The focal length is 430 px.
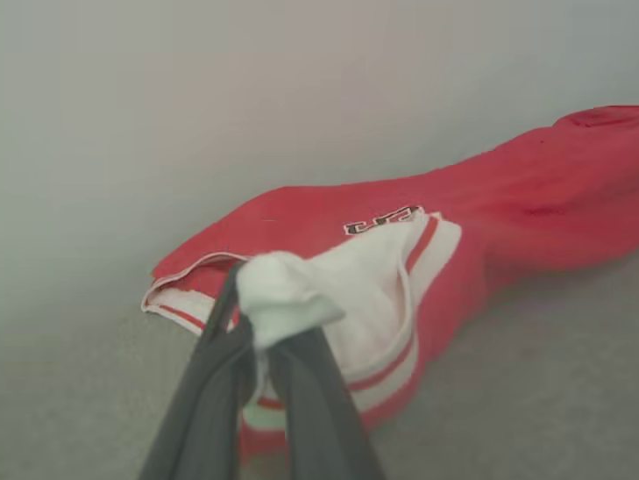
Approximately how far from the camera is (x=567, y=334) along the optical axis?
0.779ft

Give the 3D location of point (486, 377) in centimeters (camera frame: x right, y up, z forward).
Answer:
(8.1, -6.7, 21.7)

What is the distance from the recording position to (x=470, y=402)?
0.678ft

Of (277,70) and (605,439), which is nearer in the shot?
(605,439)

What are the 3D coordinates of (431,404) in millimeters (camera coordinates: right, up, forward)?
(52, -78, 207)

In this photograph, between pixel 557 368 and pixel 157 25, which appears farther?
pixel 157 25

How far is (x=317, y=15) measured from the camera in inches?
14.59

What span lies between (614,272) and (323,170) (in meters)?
0.273

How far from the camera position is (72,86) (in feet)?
1.072

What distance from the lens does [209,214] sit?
0.438m

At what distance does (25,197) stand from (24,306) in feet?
0.426

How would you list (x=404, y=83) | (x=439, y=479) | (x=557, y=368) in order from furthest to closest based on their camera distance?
(x=404, y=83), (x=557, y=368), (x=439, y=479)

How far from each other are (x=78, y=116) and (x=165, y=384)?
0.245m

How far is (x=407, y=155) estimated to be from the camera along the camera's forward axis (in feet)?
1.608

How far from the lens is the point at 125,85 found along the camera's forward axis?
34.2cm

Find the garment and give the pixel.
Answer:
[565,186]

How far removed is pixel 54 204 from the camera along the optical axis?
0.374m

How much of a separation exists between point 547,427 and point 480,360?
0.138 ft
